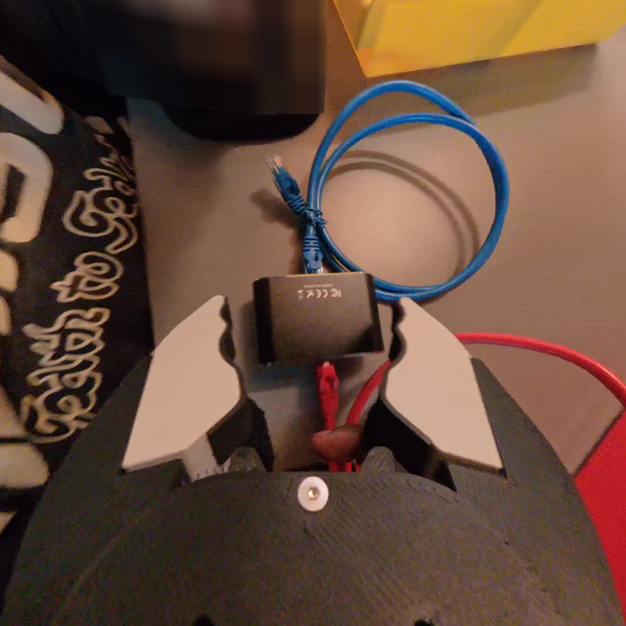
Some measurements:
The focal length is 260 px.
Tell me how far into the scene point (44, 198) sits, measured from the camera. 15.1 centimetres
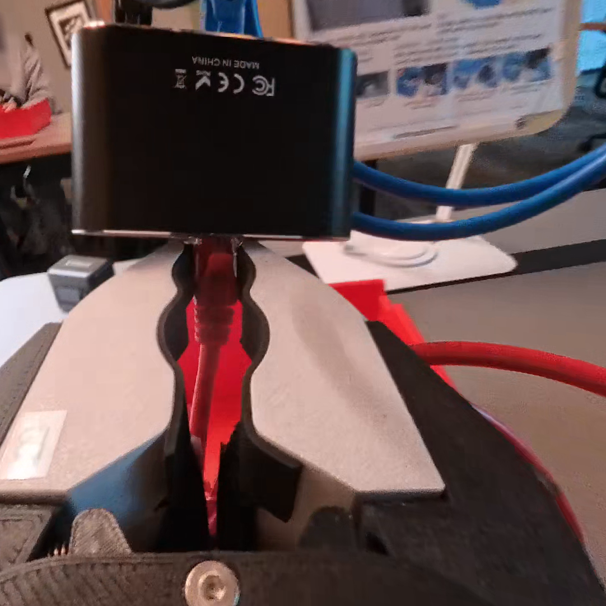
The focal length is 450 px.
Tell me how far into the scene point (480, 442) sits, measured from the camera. 7.8 centimetres
